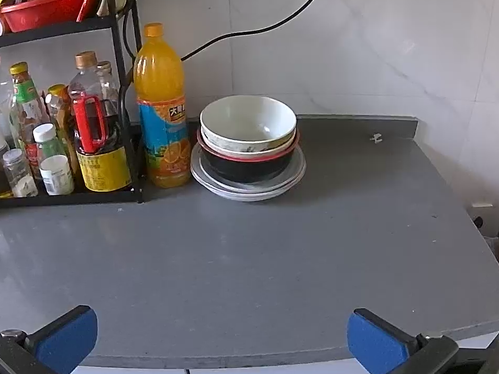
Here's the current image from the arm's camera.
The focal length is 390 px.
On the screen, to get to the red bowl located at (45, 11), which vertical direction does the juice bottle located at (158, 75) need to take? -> up
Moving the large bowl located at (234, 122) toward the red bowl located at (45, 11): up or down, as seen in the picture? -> up
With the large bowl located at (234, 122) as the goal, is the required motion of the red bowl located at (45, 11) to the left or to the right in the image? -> right
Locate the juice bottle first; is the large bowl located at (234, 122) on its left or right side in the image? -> right
